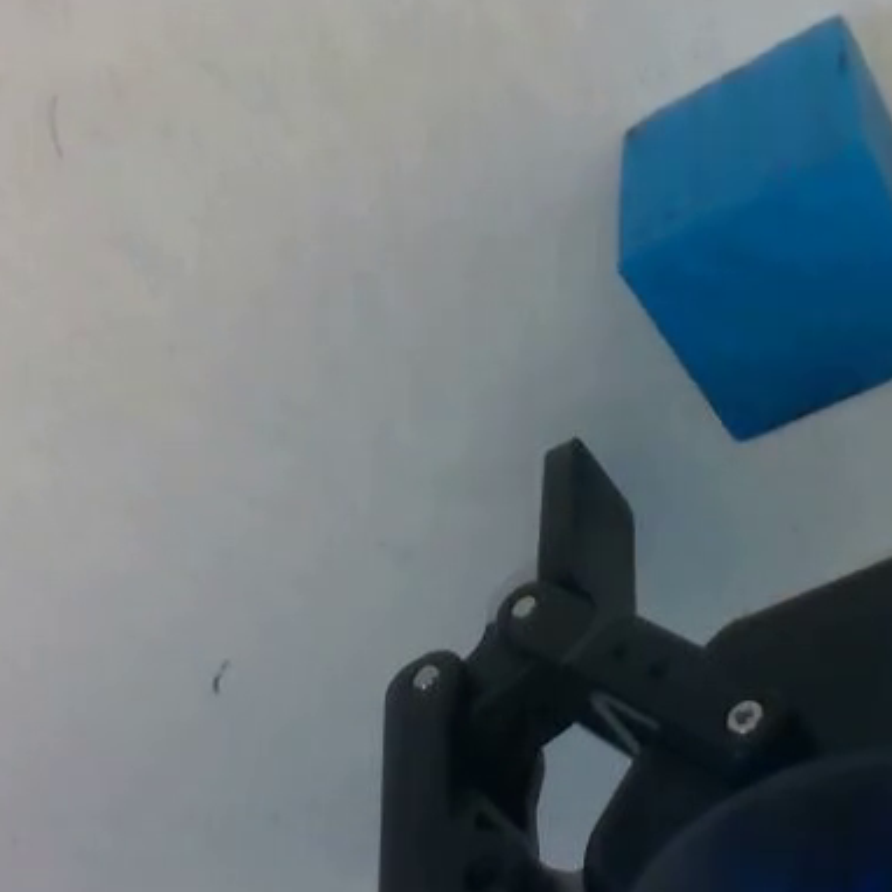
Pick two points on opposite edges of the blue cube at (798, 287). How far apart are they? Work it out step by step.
Physical size ≈ 6.7 cm
Edge pixels: (705, 88), (850, 396)
Size in the image = √((850 − 705)² + (396 − 88)²) = 340 px
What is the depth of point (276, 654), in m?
0.403
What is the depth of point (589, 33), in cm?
27.5
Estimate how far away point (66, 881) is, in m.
0.487
